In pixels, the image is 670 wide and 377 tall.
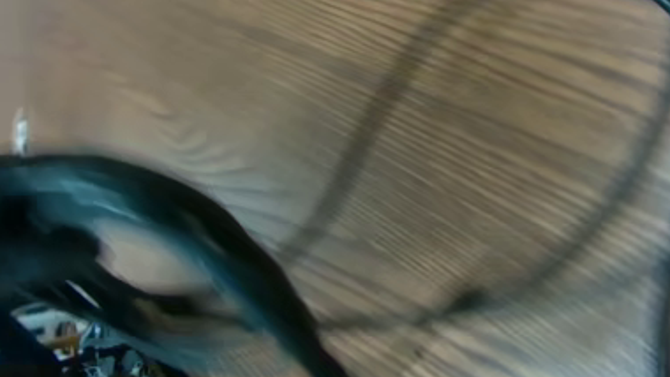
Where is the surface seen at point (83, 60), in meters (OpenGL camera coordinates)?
(-0.287, 0.146, -0.675)

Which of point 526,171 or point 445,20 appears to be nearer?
point 526,171

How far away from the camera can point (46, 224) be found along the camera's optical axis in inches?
5.46

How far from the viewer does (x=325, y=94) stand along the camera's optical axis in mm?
348

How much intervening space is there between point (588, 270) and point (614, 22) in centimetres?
9.8

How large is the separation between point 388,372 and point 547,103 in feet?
0.553

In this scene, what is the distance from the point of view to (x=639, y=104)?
20.9 cm

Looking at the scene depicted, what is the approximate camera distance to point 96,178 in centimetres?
12.3

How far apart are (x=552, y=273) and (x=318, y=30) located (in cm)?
20.2

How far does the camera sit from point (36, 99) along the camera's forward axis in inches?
32.56

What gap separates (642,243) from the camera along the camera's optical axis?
20.8 centimetres

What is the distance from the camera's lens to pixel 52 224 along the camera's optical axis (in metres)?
0.138

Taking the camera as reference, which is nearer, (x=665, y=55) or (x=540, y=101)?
(x=665, y=55)

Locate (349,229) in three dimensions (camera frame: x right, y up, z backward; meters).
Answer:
(0.009, -0.024, -0.335)

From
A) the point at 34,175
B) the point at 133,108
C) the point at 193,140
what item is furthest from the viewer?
the point at 133,108

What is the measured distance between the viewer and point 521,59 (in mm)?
246

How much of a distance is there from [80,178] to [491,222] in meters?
0.186

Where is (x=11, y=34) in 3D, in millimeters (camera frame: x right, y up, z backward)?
(-458, 219, -841)

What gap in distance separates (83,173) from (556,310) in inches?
7.59

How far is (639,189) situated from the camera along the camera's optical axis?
0.686 ft

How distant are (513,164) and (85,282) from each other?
177 mm

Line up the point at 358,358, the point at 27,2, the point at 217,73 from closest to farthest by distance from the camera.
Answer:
the point at 358,358 < the point at 217,73 < the point at 27,2

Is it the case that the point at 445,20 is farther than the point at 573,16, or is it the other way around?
the point at 445,20
